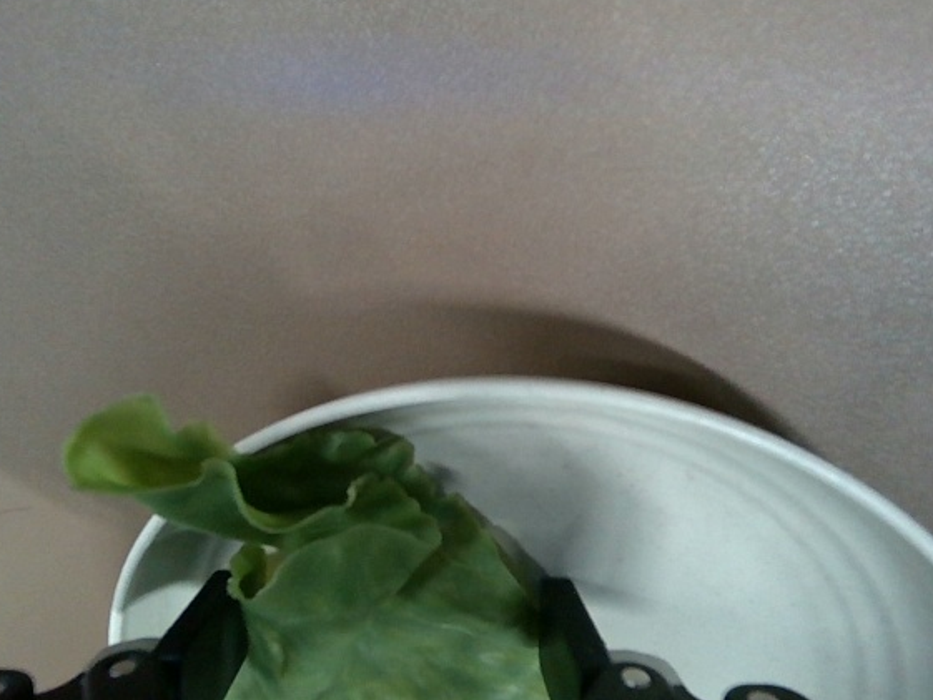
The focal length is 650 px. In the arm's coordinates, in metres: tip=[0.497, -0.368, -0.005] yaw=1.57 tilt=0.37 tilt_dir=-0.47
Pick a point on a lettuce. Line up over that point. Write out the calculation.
Lettuce: pixel (363, 617)
Where the gripper would land: (392, 618)
Gap right in the image ~ 0.002 m
Gap up in the image ~ 0.028 m
Image right, in the arm's axes = (cos(yaw), sin(yaw)) = (cos(1.57), sin(1.57)) = (0.001, 1.000)
Image up, in the arm's axes = (-sin(yaw), cos(yaw)) = (-1.000, 0.001)
Move = gap right * image right + gap up * image up = 0.002 * (0.001, 1.000) + 0.028 * (-1.000, 0.001) = (-0.028, 0.002) m
Target = tip + move = (0.497, -0.368) + (-0.028, 0.002) = (0.469, -0.366) m
Length of the move = sqrt((-0.028)**2 + 0.002**2) = 0.028 m
Lined up before the move (within 0.02 m)? 0.028 >= 0.02, so no
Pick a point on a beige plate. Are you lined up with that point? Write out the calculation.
Beige plate: pixel (725, 517)
Where the gripper would land: (392, 618)
Gap right in the image ~ 0.073 m
Gap up in the image ~ 0.043 m
Image right, in the arm's axes = (cos(yaw), sin(yaw)) = (cos(1.57), sin(1.57)) = (0.001, 1.000)
Image up, in the arm's axes = (-sin(yaw), cos(yaw)) = (-1.000, 0.001)
Move = gap right * image right + gap up * image up = 0.073 * (0.001, 1.000) + 0.043 * (-1.000, 0.001) = (-0.043, 0.073) m
Target = tip + move = (0.497, -0.368) + (-0.043, 0.073) = (0.454, -0.295) m
Length of the move = sqrt((-0.043)**2 + 0.073**2) = 0.085 m
Lined up (within 0.02 m)? 0.085 >= 0.02, so no
